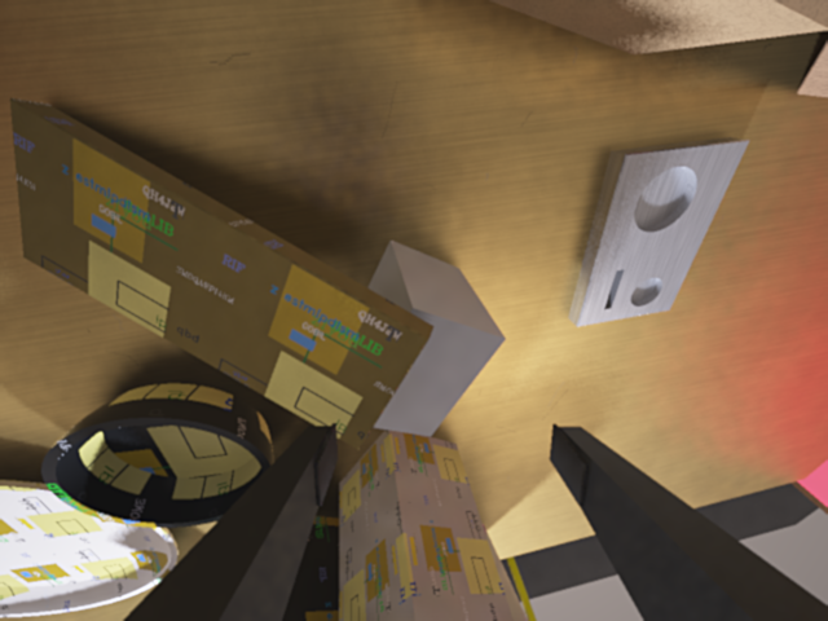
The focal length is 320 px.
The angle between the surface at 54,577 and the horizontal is 0 degrees.
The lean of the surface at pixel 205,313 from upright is 64 degrees.
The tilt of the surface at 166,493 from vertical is 16 degrees.
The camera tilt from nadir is 36 degrees.
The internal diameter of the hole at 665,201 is 1.2 inches.
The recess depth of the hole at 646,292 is 0.2 inches.
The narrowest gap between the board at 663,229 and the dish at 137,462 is 7.4 inches.
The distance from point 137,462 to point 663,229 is 12.5 inches.
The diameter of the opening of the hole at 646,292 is 0.7 inches.
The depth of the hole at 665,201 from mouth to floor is 0.2 inches.
